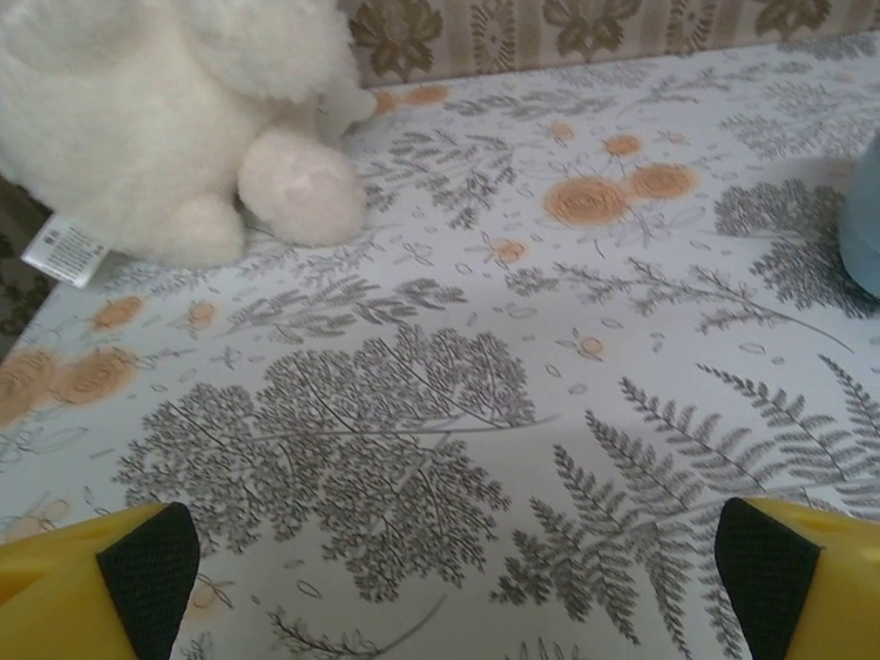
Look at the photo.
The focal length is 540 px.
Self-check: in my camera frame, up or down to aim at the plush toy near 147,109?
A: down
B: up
B: up

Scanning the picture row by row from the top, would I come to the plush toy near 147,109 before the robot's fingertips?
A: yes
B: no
A: yes

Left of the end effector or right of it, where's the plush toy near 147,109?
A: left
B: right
A: left

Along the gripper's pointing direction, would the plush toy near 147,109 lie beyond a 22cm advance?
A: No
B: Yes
A: No

